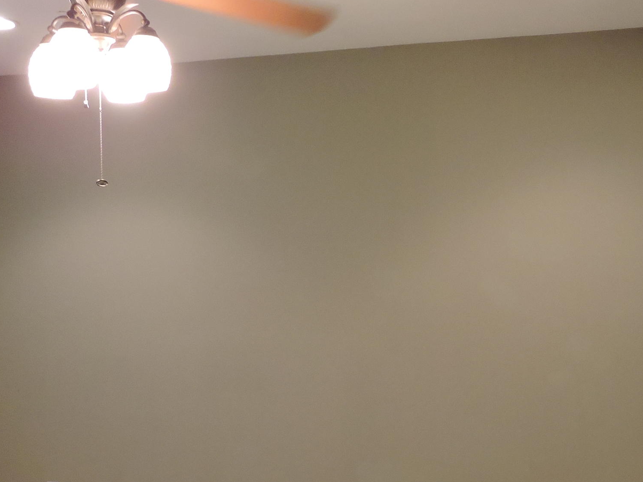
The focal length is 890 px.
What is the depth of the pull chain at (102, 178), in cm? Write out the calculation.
Opposite edges: (101, 91), (101, 186)
True size ≈ 24.9 cm
Size in pixels = 186 - 91 = 95 px
Distance = focal length * true size / size in pixels = 890 * 24.9 / 95 = 233.3 cm
